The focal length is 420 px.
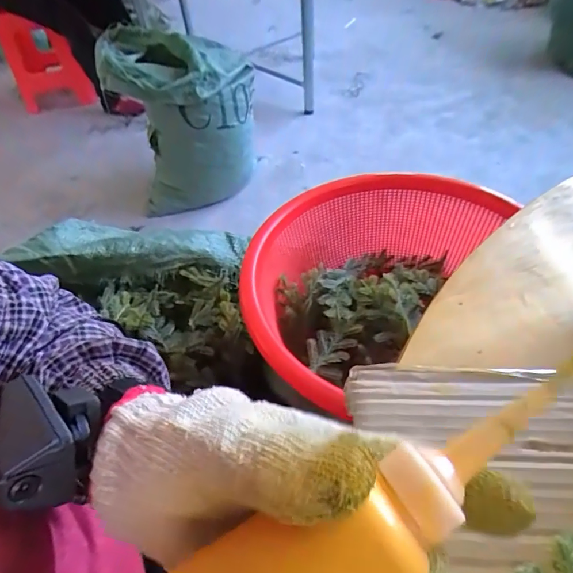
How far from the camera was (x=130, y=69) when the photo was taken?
46.72 inches

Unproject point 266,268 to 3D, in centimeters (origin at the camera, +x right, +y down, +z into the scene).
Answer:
(-3.0, -2.6, 63.7)

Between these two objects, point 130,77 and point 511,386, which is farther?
point 130,77

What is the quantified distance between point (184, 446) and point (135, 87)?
128.5cm

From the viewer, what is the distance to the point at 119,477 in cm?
18.0

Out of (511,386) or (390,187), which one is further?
(390,187)

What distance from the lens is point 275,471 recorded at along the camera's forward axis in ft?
0.43

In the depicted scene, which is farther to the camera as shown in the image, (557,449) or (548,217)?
(548,217)

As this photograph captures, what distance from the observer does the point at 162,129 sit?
4.416 ft

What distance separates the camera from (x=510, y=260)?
0.35 metres

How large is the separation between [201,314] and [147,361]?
40.3 centimetres

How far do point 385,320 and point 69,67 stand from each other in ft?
7.61

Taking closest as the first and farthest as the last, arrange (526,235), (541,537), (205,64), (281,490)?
(281,490) < (541,537) < (526,235) < (205,64)

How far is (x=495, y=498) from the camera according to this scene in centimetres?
15.3

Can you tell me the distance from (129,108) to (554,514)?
2.19 m

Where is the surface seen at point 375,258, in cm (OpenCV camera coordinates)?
(14.7, -4.6, 69.4)

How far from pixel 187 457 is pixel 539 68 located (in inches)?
84.17

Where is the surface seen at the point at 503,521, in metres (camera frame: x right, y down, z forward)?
(0.079, 0.085, 0.153)

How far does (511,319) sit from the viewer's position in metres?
0.31

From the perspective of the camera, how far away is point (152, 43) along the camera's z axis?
1301mm

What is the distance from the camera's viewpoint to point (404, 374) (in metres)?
0.28

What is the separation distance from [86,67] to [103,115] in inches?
8.31

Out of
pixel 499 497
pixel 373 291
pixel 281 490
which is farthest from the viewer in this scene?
pixel 373 291
